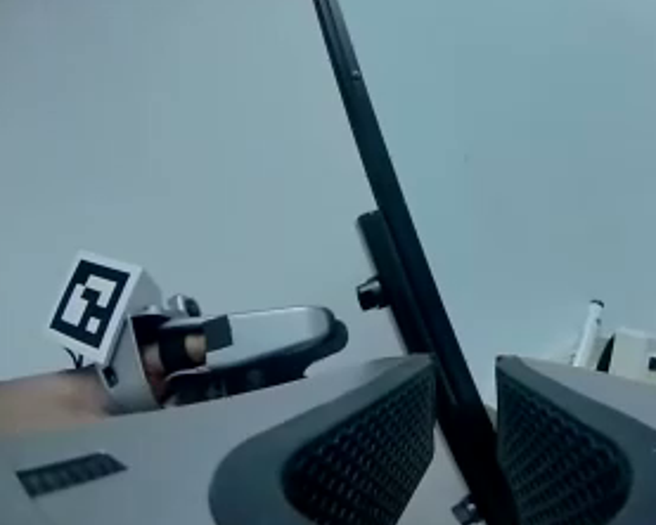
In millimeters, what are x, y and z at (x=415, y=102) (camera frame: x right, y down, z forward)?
(69, -137, 282)

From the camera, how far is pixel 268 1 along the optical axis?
1.075 meters

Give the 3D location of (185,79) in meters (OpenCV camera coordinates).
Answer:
(-0.479, -0.539, 1.077)

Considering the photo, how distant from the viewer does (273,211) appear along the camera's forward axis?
3.540ft

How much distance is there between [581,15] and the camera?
292 millimetres

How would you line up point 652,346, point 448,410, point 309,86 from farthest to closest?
point 309,86 > point 448,410 > point 652,346

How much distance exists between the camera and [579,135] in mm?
288

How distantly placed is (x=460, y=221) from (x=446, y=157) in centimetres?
5.7

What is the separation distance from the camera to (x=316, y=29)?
42.28 inches

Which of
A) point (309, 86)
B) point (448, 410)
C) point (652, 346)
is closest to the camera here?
point (652, 346)

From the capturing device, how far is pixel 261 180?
107.8 centimetres

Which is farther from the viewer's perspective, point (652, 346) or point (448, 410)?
point (448, 410)

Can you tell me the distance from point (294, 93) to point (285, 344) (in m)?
1.025

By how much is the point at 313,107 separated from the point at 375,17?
0.839 m

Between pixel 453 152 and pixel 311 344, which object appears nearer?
pixel 311 344

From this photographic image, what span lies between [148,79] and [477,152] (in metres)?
1.167

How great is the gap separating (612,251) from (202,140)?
42.98 inches

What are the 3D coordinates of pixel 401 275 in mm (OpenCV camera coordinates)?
(54, 11, 272)

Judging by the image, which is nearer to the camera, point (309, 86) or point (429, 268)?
point (429, 268)

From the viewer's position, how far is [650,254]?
0.287 m

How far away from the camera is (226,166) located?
1.078 m

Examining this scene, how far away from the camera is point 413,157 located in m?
0.281

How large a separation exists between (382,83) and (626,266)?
1.020 feet
